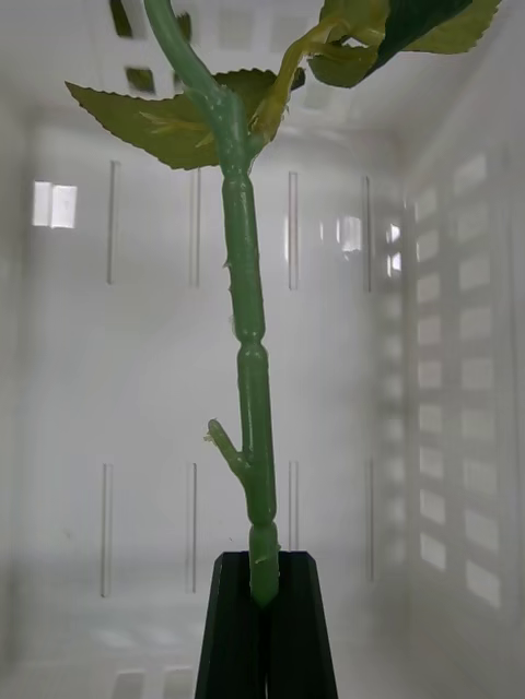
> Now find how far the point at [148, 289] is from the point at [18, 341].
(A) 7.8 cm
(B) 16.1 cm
(A)
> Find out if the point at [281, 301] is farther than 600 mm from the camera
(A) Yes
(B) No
(B)
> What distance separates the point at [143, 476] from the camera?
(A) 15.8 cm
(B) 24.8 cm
(B)
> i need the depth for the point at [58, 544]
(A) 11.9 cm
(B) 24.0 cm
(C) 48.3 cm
(B)
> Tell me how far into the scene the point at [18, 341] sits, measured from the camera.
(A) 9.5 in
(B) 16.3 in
(A)
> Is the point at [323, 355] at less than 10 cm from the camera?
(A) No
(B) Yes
(A)
